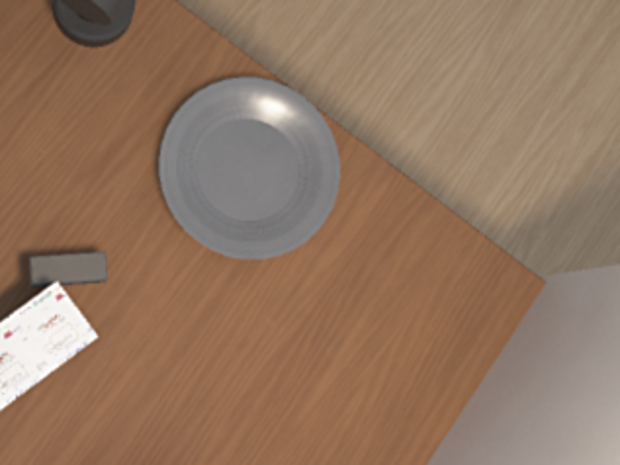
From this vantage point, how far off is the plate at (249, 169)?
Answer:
1.206 metres
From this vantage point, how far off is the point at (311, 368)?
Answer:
1.204 metres
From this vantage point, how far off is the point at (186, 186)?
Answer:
1.181 metres
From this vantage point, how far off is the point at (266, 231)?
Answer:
1.198 metres
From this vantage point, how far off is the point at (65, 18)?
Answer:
1.143 metres
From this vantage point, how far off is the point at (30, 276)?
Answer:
1.138 metres
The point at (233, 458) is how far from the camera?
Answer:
1.174 metres
